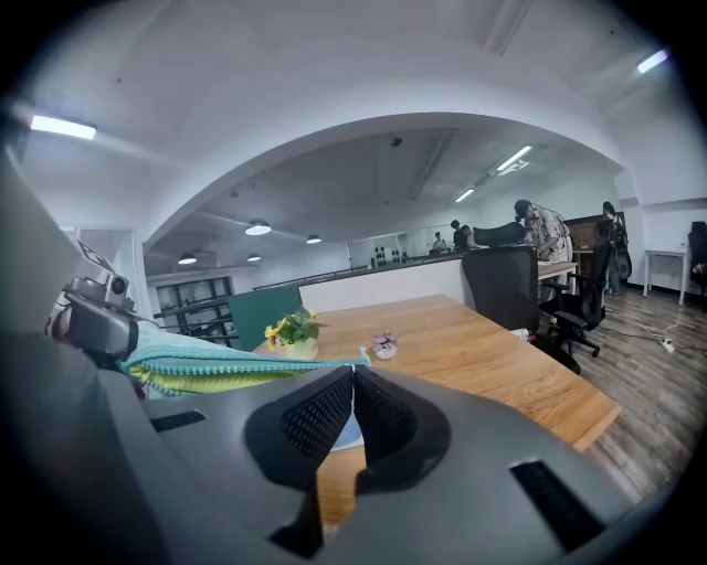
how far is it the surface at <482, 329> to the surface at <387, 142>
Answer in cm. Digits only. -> 335.5
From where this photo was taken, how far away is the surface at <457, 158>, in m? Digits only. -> 2.997
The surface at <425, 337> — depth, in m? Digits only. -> 0.537
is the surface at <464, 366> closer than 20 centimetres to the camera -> No
